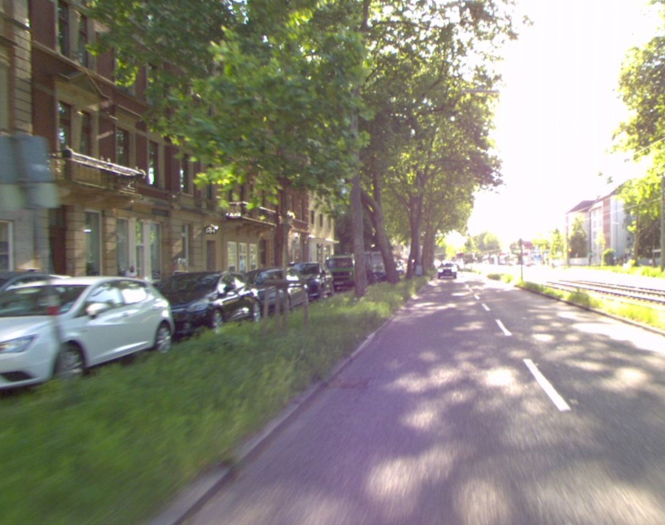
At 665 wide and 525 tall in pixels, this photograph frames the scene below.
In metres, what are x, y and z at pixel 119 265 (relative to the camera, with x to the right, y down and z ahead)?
(-8.34, 0.14, 25.82)

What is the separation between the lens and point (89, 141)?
2302cm

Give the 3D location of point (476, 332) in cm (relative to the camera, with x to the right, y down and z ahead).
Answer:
(357, 170, 1304)

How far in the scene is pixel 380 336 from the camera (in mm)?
12525

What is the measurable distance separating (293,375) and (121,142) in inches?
778

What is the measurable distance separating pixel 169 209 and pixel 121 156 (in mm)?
3284

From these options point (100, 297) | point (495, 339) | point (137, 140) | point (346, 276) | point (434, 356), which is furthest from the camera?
point (346, 276)

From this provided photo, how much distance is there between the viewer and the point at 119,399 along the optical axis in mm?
6510

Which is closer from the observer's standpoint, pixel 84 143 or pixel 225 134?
pixel 225 134

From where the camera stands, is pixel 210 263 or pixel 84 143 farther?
pixel 210 263

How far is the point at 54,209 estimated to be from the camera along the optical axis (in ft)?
70.4

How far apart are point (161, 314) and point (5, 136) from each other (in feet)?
37.6

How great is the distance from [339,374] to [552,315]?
10024 mm

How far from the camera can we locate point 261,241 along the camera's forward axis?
41.1m

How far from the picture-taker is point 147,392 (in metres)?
6.51

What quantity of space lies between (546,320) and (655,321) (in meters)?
3.80

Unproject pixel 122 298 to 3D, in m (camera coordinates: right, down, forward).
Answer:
(-3.06, 0.56, 9.60)

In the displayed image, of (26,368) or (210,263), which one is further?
(210,263)

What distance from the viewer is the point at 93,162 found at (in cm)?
2108

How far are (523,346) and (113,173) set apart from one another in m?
17.1

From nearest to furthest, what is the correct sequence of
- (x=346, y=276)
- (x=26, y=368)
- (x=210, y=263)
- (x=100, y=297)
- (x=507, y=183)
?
(x=26, y=368) → (x=100, y=297) → (x=346, y=276) → (x=210, y=263) → (x=507, y=183)

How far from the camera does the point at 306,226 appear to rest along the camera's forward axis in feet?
175

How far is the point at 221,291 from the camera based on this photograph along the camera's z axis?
1328 centimetres
